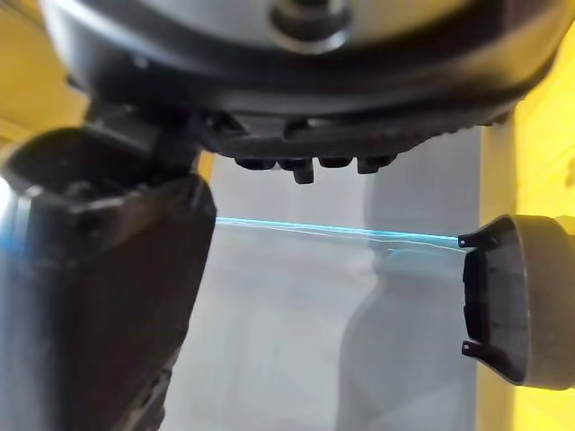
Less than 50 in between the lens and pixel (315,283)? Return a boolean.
True
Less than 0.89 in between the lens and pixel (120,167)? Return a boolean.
False
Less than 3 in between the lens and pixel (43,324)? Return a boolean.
True
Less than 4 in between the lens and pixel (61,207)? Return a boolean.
True
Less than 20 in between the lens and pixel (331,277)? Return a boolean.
False
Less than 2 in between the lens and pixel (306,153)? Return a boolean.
False
